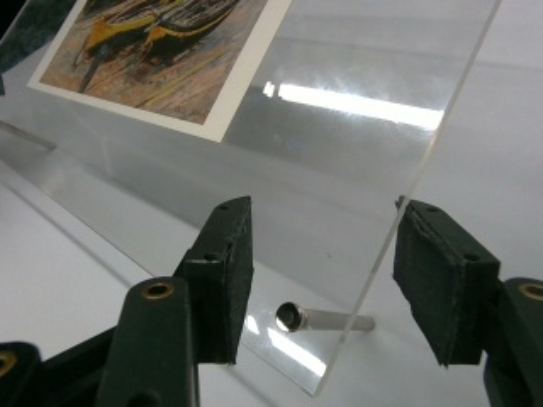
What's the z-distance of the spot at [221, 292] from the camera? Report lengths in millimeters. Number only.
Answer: 72
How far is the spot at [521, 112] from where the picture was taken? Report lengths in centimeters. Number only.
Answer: 19.0
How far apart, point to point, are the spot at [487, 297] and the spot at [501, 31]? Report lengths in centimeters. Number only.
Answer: 24.1
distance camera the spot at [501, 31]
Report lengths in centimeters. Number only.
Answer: 23.5
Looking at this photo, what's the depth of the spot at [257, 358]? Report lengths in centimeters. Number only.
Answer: 15.9
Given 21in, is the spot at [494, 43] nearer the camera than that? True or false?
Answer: true
